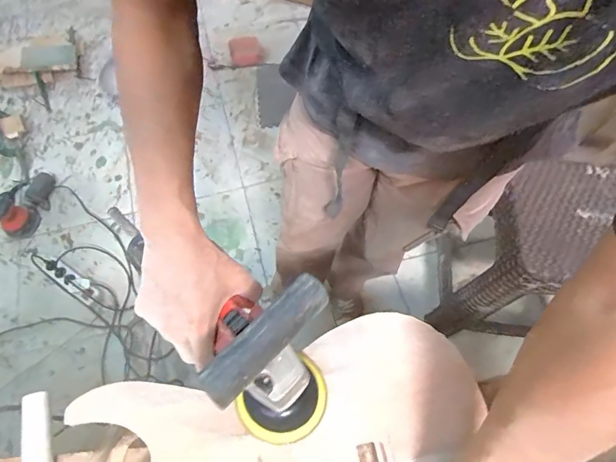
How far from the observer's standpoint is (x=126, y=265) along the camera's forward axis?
120.1 centimetres

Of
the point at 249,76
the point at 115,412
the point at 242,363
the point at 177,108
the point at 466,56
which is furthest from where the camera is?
the point at 249,76

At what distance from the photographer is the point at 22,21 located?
1.662 meters

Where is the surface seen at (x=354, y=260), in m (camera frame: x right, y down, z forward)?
(0.116, 0.075, 1.030)

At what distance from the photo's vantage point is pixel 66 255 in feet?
3.857

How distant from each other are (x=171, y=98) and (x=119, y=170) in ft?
3.744

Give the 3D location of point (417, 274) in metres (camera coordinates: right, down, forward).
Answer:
(0.336, 0.135, 1.270)

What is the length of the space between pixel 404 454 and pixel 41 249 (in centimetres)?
123.3

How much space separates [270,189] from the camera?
4.412ft

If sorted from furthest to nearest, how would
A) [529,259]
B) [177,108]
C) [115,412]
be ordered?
[529,259]
[115,412]
[177,108]

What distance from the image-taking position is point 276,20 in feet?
5.477

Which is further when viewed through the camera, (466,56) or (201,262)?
(201,262)

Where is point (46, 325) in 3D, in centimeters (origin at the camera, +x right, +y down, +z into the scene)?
(-77.8, 28.0, 110.9)

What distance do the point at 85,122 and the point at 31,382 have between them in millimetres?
928

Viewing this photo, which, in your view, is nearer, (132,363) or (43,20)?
(132,363)

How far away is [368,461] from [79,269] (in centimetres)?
107.0

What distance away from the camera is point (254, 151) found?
1418mm

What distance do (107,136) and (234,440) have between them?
1.343m

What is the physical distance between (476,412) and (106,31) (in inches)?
78.67

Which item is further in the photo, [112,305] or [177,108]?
[112,305]

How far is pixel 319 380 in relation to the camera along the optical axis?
0.431 metres

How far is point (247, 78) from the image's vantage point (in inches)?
59.36

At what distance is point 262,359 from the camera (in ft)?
0.990
